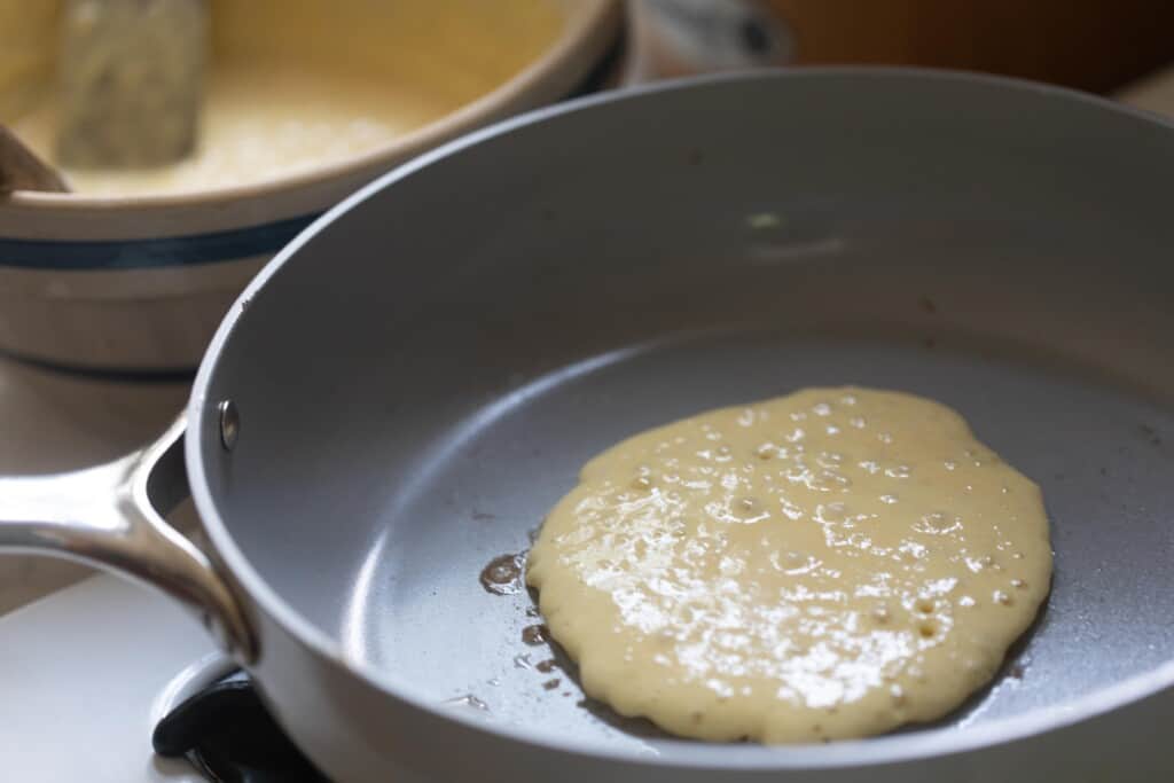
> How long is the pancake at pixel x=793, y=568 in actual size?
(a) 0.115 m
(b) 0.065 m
a
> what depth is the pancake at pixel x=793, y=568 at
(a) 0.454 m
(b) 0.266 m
a
